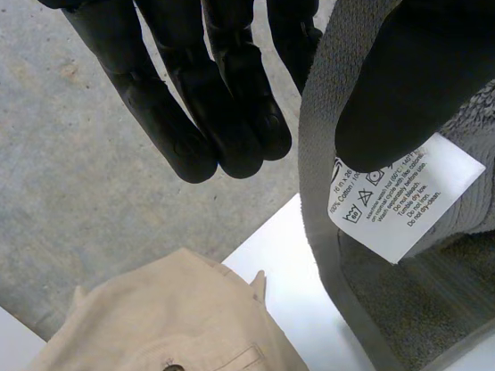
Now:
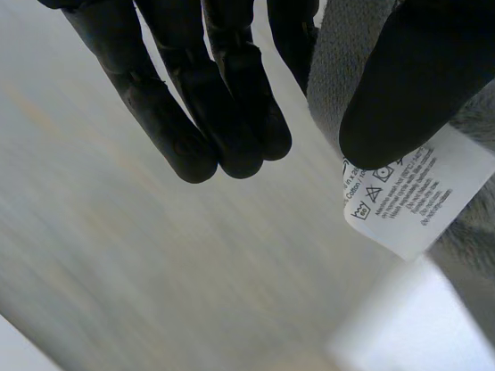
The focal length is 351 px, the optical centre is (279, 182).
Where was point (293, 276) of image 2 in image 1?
[193, 205]
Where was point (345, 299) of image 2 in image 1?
[239, 229]
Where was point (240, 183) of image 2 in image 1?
hidden
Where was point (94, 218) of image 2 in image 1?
out of view
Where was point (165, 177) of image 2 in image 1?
[72, 101]
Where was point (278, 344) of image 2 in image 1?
hidden
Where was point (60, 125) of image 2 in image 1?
out of view
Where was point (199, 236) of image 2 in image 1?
[104, 161]
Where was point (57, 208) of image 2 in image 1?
out of view
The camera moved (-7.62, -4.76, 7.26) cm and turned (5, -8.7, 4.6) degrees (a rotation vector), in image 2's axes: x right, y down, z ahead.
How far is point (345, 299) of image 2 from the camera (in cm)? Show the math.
Match in image 1: (239, 229)
Lens distortion: small
Corrected for the turn = (239, 229) rotated by (-5, 8.7, -4.6) degrees = (297, 261)
Shift in x = 297 − 345 = -48 px
Pixels from centre = 297 − 279 = 18 px
Depth = (focal length × move right − pixels from centre × move ahead) / shift = (351 × (-7.62) − 18 × 7.26) / (-48) = (-2674.62 − 130.68) / (-48) = -2805.3 / (-48) = 58.4 cm
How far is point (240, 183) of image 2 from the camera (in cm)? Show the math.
Match in image 1: hidden, so can't triangulate
Estimated depth ≈ 55.5 cm
